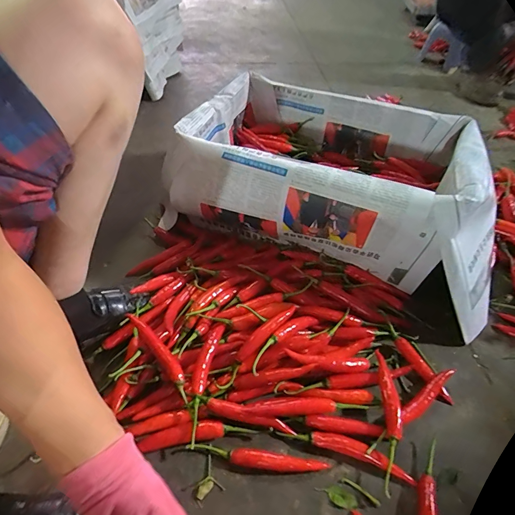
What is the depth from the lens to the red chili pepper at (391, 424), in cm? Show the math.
Edges: (379, 352), (389, 498)
Physical span parallel to the image plane ≈ 18.9 cm
Span in pixels = √((389 − 379)² + (498 − 352)²) = 146 px
Focal length ≈ 370 px
Depth = focal length × physical span ÷ span in pixels = 370 × 18.9 ÷ 146 = 47.9 cm
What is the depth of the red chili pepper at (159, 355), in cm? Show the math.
Edges: (129, 315), (188, 401)
Physical span parallel to the image plane ≈ 14.1 cm
Span in pixels = √((188 − 129)² + (401 − 315)²) = 104 px
Depth = focal length × physical span ÷ span in pixels = 370 × 14.1 ÷ 104 = 50.2 cm
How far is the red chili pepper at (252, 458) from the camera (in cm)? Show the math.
Edges: (190, 448), (330, 468)
Physical span parallel to the image plane ≈ 17.1 cm
Span in pixels = √((330 − 190)² + (468 − 448)²) = 141 px
Depth = focal length × physical span ÷ span in pixels = 370 × 17.1 ÷ 141 = 44.9 cm
